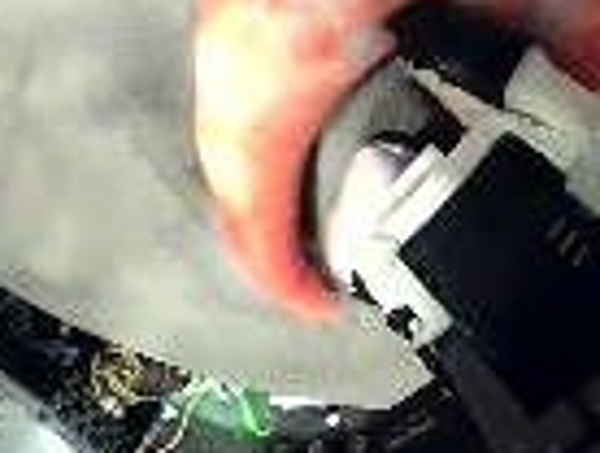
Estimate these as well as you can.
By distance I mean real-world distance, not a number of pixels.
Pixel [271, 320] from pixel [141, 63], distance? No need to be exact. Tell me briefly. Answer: distance from pixel [271, 320] to pixel [141, 63] is roughly 0.13 meters
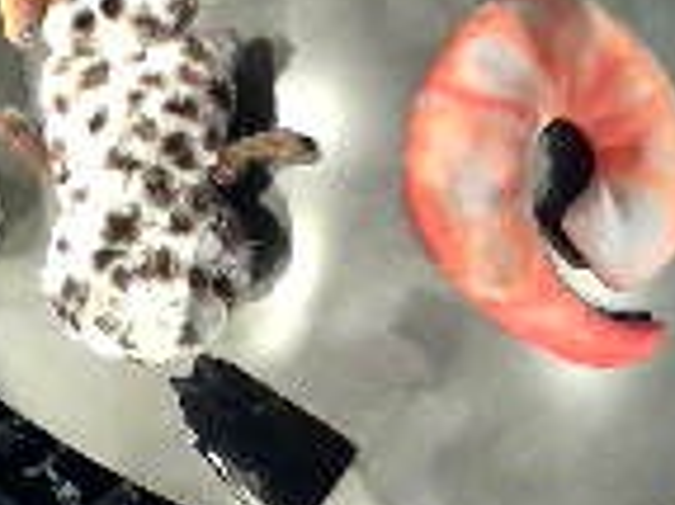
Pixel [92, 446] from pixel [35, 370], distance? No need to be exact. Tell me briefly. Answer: distance from pixel [92, 446] to pixel [35, 370] is roughly 0.09 meters
